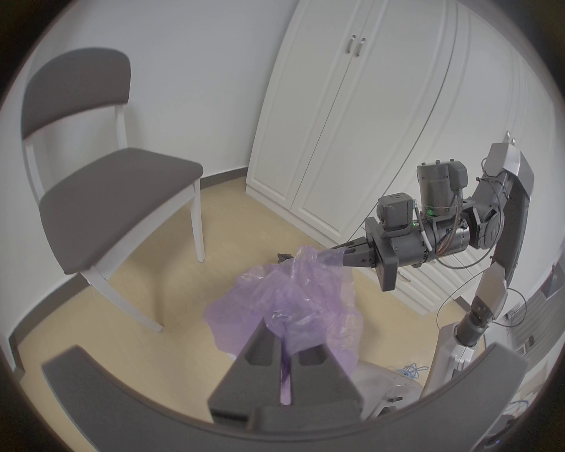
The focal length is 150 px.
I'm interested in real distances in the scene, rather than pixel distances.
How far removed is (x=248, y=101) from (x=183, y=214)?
86.3cm

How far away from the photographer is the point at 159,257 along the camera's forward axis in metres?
0.562

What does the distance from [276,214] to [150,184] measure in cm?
83.6

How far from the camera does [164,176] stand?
0.934 feet

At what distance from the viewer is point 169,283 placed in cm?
50.4

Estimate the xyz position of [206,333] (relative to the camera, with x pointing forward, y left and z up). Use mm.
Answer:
(429, 264, -371)

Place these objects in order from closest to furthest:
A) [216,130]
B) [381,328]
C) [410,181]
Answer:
[410,181], [381,328], [216,130]

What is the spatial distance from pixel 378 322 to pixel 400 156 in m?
0.819

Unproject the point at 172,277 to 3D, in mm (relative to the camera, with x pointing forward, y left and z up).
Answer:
(525, 448, -208)

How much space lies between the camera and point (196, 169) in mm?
349

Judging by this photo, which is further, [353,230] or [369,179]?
[353,230]

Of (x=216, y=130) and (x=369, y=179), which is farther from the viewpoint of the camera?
(x=216, y=130)

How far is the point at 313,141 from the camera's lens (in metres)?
0.704

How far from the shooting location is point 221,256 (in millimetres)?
684

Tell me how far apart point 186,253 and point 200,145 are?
648 mm

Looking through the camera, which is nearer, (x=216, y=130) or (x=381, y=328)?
(x=381, y=328)

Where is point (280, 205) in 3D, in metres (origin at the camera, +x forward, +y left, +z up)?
(1.010, 0.011, 0.140)

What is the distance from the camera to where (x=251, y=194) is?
1.120m

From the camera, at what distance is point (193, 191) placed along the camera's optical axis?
1.293ft

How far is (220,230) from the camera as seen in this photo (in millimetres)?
794

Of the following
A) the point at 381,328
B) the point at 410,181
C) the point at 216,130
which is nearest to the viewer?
the point at 410,181

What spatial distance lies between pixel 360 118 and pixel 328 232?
621 mm

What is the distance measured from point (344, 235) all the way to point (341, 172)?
1.158 ft
